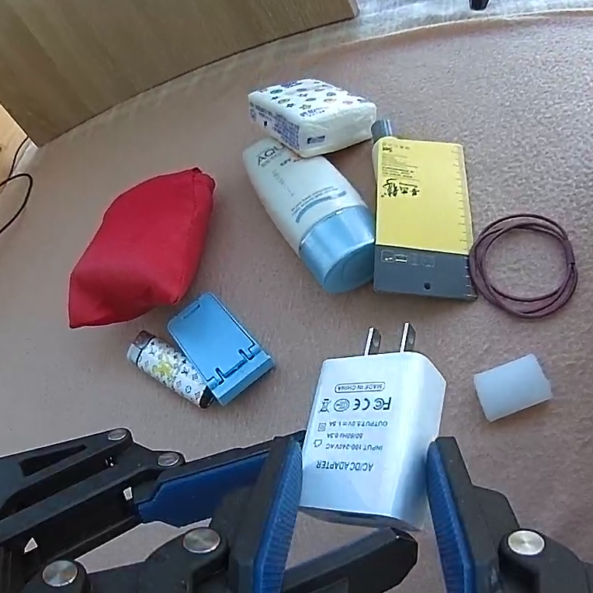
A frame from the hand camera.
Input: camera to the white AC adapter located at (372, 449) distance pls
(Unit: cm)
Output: It's about 11.4 centimeters away.
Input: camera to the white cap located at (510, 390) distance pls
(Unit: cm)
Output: It's about 18.3 centimeters away.
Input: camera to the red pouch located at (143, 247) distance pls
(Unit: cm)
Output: It's about 26.3 centimeters away.
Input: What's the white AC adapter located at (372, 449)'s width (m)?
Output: Just about 0.034 meters.
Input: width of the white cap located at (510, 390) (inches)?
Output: 1.1 inches wide.
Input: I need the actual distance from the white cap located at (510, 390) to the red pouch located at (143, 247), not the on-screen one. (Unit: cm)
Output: It comes to 21.8 centimeters.
